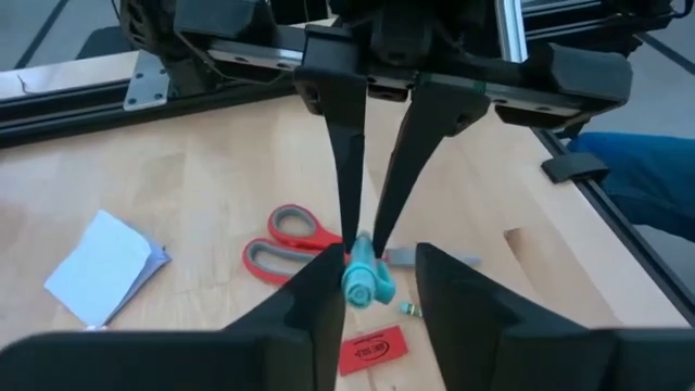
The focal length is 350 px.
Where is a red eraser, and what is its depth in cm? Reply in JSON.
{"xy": [375, 348], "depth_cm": 24.6}
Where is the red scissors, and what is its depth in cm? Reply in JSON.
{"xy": [295, 241], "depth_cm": 29.7}
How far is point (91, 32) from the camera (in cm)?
238.0
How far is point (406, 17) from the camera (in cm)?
13.3
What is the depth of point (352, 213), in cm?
15.3
